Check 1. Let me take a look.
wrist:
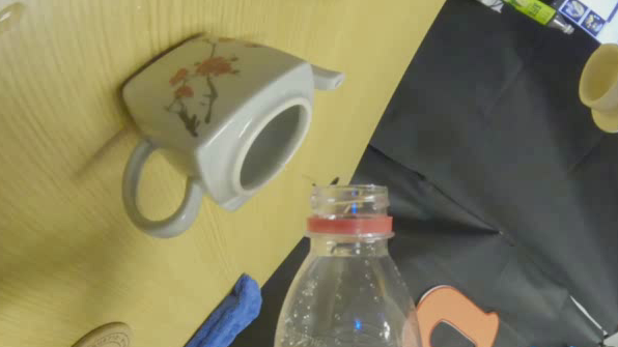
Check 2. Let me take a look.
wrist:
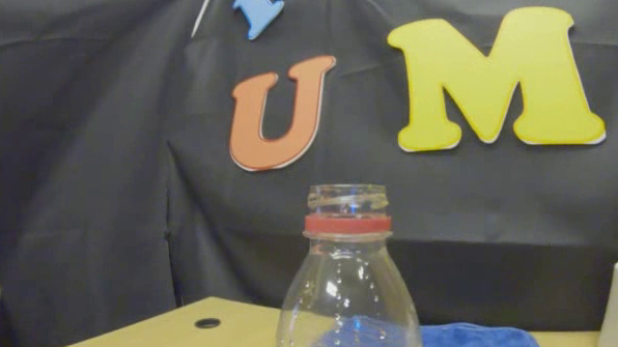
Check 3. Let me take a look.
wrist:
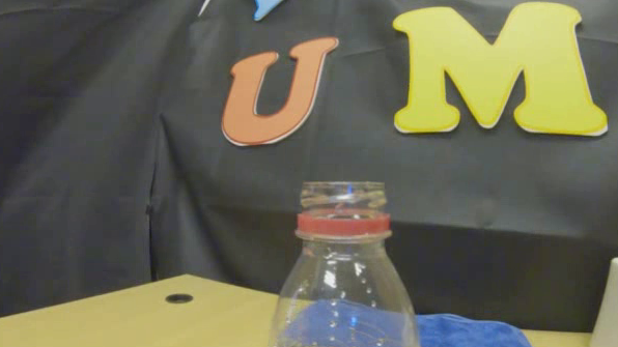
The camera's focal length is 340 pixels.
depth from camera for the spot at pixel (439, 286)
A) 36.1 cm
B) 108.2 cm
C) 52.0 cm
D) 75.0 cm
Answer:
C
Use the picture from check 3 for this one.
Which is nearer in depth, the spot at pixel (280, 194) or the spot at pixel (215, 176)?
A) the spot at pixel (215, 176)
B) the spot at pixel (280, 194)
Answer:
B
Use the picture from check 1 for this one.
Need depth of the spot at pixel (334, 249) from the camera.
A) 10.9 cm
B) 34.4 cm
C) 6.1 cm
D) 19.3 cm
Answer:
A
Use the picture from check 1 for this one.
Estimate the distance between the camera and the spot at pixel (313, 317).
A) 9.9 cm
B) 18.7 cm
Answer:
A
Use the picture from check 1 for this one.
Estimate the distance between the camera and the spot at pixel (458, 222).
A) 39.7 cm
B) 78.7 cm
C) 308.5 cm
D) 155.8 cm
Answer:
B
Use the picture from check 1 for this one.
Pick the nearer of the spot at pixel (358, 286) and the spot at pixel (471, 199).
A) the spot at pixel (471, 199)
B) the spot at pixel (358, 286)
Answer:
B
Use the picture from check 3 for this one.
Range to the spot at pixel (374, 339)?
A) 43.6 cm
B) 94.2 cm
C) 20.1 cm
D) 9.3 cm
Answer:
D
